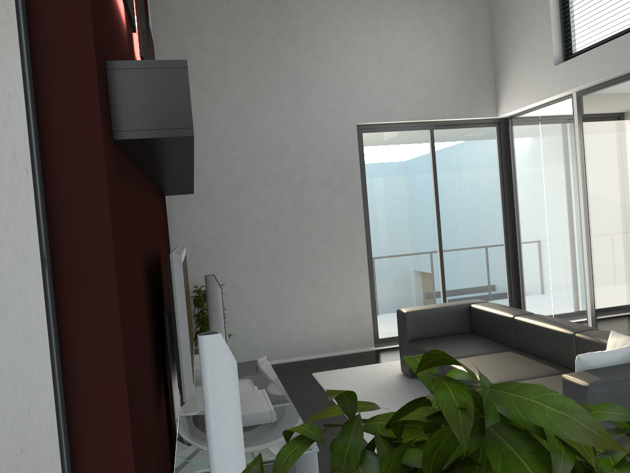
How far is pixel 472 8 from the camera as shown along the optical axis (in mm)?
6755

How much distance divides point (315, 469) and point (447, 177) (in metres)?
4.76

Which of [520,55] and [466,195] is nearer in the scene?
[520,55]

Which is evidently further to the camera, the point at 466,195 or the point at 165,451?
the point at 466,195

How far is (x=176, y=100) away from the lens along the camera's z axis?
2.13 m

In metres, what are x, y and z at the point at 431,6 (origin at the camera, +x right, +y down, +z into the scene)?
(1.42, -2.80, 6.64)

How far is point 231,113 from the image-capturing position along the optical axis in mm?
6131

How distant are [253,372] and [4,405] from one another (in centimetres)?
375

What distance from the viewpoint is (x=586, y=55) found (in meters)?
5.26

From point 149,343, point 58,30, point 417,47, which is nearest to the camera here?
point 58,30

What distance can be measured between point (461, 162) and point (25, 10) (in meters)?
5.82

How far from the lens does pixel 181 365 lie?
294 cm

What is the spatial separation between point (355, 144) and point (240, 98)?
1.44 m

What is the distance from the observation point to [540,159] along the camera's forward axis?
20.8 ft

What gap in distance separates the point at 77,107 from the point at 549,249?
18.9 ft

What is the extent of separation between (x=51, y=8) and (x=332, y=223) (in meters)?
4.76

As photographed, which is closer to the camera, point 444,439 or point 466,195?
point 444,439

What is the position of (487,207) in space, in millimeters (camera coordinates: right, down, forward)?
(2206, -374, 6974)

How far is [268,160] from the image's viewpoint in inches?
245

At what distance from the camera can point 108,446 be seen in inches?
73.2

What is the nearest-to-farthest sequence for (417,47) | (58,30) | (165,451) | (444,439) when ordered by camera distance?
1. (444,439)
2. (58,30)
3. (165,451)
4. (417,47)

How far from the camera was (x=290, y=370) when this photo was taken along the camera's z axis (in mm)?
5935

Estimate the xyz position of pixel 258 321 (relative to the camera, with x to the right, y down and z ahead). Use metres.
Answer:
(-0.65, 0.97, 6.22)
